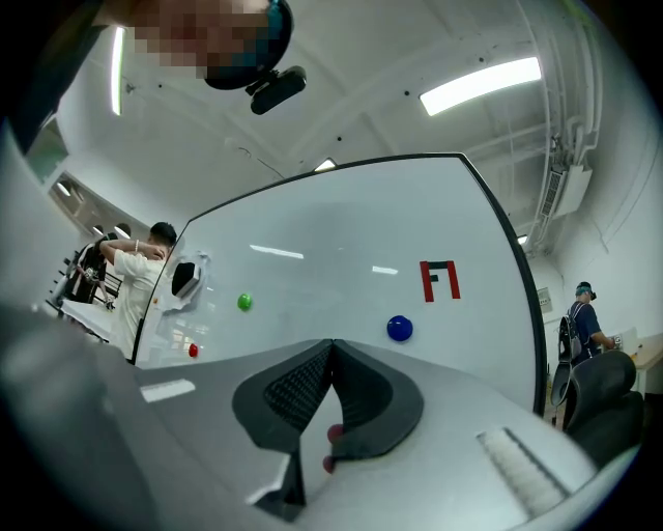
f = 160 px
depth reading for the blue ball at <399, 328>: 17 cm.
